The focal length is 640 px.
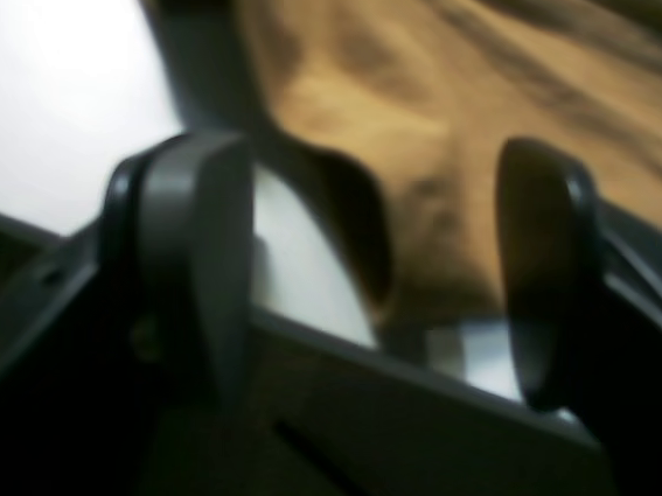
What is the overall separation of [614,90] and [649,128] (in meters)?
0.014

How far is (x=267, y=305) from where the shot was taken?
0.139 metres

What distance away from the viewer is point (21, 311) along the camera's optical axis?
0.242ft

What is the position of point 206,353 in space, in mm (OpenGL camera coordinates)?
(-16, -14, -87)

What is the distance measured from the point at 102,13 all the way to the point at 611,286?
0.453 feet

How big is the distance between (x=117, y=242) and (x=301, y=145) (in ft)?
0.210

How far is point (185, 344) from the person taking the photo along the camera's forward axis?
3.39 inches

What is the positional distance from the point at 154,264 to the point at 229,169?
0.022 metres

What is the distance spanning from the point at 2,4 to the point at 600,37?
0.504ft

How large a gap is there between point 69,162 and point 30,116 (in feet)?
0.048

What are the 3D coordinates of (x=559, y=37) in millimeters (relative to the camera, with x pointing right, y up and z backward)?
(63, 57, -170)

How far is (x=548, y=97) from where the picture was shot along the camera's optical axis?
0.164m

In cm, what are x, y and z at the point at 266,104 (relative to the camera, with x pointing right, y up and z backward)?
(-1.4, 3.2, -14.2)

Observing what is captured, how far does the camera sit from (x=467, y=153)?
0.492 ft

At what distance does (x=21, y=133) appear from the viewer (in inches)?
5.67

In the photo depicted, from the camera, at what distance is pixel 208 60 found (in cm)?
15.7

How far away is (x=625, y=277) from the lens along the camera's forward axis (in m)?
0.078

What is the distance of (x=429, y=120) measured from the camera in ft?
0.473
